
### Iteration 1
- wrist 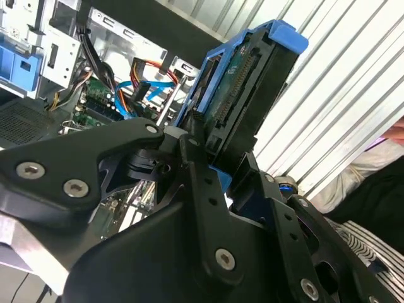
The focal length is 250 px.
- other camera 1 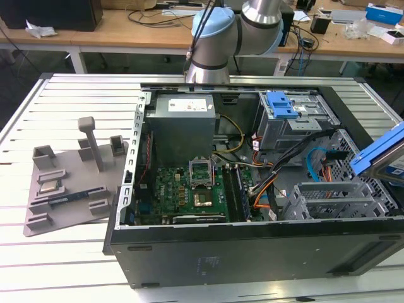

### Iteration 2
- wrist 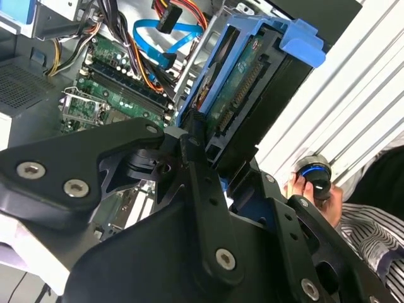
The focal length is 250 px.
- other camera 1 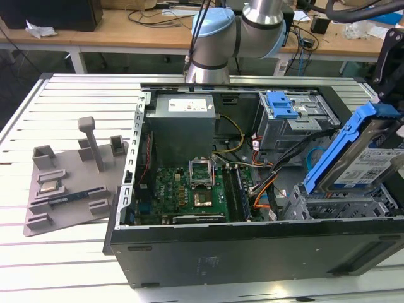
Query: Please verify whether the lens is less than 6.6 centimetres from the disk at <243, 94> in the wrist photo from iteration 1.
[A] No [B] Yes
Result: [A] No
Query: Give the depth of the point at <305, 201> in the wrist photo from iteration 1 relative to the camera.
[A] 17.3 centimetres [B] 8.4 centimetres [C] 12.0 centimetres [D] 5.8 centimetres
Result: [C] 12.0 centimetres
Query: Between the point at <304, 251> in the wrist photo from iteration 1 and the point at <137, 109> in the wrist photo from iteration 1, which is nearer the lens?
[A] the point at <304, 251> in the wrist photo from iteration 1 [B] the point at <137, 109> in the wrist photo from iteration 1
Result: [A] the point at <304, 251> in the wrist photo from iteration 1
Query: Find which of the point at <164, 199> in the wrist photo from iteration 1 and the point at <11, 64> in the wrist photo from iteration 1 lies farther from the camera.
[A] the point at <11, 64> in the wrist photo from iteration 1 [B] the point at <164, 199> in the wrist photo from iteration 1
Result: [A] the point at <11, 64> in the wrist photo from iteration 1
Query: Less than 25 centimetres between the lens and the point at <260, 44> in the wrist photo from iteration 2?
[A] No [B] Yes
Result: [B] Yes
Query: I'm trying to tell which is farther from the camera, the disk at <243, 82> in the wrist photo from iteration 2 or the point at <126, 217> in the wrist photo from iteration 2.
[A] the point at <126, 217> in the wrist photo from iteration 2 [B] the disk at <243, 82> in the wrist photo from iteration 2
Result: [A] the point at <126, 217> in the wrist photo from iteration 2
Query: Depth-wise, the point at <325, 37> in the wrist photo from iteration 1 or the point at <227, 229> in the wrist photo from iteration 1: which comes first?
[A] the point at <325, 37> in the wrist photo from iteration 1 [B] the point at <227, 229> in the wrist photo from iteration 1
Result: [B] the point at <227, 229> in the wrist photo from iteration 1
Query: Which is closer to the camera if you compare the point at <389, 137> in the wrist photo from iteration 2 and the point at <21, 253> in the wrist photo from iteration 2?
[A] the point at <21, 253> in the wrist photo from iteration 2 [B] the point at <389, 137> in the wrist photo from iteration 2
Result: [A] the point at <21, 253> in the wrist photo from iteration 2
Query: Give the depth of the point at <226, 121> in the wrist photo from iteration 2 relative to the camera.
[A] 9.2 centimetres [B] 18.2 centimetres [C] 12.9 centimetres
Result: [C] 12.9 centimetres
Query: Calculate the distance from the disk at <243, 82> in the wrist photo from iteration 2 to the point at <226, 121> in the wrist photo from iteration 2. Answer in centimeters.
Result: 2.1 centimetres
